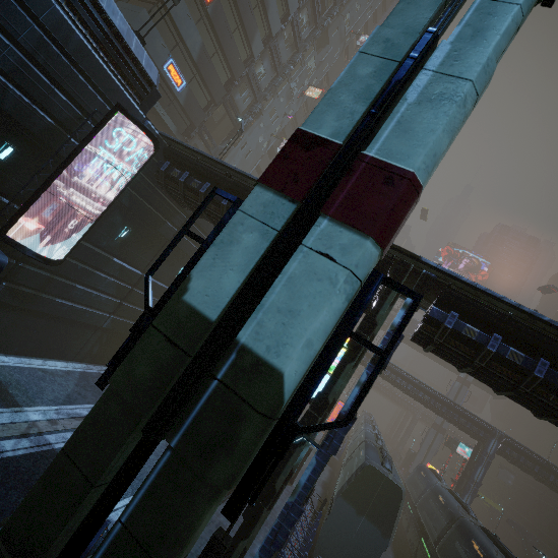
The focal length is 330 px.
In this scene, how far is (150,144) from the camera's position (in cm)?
1509

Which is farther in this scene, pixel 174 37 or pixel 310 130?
pixel 174 37

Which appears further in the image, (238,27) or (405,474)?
(405,474)

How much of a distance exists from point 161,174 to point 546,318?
1600 centimetres

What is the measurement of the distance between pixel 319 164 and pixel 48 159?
40.3ft

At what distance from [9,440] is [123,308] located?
8.90 meters

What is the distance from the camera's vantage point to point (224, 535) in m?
8.50

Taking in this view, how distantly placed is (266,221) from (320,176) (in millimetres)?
1015

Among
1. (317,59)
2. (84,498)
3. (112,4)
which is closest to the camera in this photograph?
(84,498)

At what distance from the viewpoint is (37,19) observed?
9.93 m

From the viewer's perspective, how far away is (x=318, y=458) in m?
10.1

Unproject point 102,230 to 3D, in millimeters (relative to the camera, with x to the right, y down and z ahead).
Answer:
(-8328, -2347, 15627)

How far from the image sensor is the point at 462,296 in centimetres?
1032

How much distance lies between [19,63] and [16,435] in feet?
38.9

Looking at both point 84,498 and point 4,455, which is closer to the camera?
point 84,498

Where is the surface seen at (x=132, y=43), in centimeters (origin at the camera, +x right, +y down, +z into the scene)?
(-586, -951, 1294)

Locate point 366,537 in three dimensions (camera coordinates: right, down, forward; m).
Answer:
(4.09, 11.93, 15.44)

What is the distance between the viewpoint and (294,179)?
4665mm

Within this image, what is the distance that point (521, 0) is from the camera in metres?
4.83

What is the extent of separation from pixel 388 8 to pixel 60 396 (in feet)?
230

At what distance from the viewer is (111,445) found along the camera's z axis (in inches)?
163

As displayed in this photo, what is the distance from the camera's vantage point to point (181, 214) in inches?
746

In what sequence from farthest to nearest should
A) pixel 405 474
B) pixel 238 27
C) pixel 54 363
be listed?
pixel 405 474, pixel 238 27, pixel 54 363
